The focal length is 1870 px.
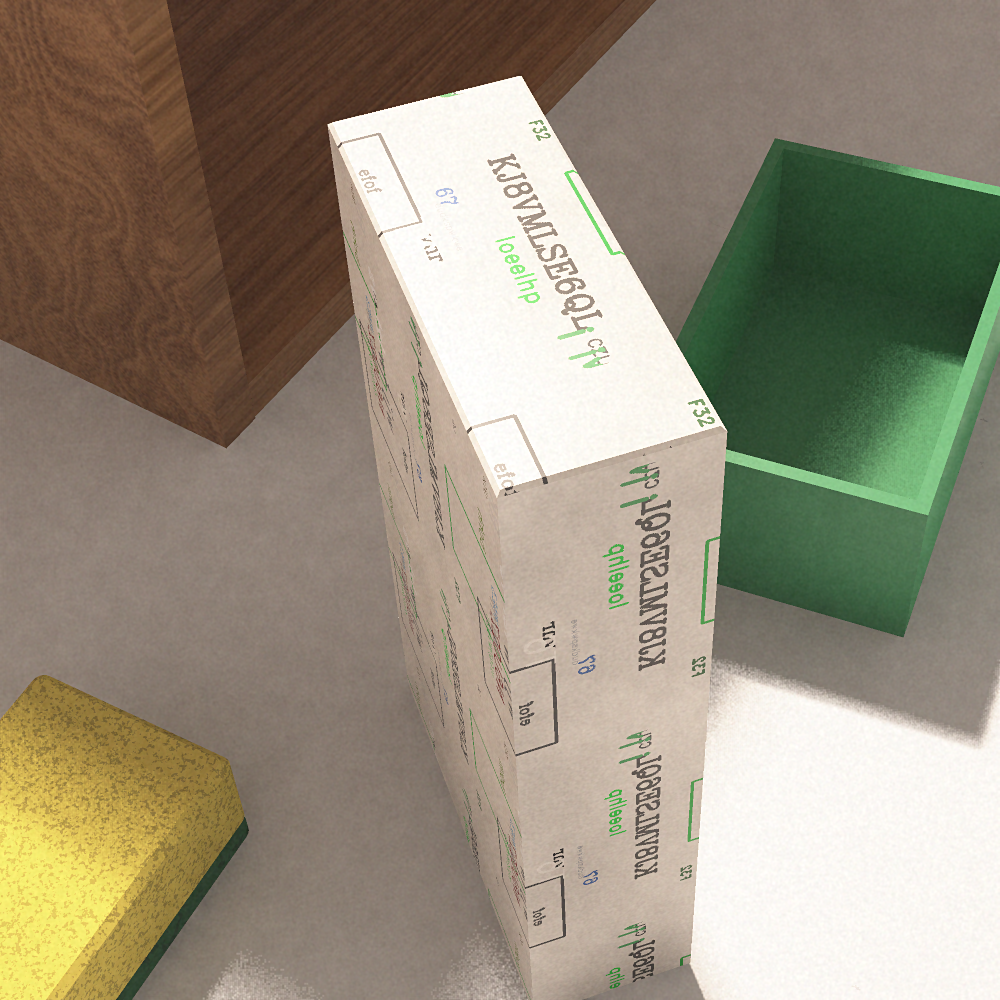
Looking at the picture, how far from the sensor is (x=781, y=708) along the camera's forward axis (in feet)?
1.527

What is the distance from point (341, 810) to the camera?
0.452m

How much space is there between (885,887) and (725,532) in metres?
0.097

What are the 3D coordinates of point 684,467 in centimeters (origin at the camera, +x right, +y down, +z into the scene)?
(2.9, -0.5, 29.0)

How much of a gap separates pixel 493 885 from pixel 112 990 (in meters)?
0.087

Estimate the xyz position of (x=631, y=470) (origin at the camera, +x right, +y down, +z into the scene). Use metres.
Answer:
(0.020, -0.004, 0.286)

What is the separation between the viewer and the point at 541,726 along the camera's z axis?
33.0cm

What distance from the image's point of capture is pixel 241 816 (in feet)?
1.446

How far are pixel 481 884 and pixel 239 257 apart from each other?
21.8cm

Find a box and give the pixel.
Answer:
[539, 526]

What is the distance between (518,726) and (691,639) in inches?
1.33

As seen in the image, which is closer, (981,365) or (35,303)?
(981,365)

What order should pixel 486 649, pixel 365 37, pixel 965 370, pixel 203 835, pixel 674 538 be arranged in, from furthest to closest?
pixel 365 37 → pixel 965 370 → pixel 203 835 → pixel 486 649 → pixel 674 538

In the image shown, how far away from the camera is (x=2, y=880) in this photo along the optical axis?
1.338 ft

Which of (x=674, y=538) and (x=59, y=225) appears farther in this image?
(x=59, y=225)

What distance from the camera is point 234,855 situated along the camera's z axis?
44.6 centimetres

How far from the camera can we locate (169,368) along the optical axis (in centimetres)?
51.8

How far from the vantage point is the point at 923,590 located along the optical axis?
1.598 ft
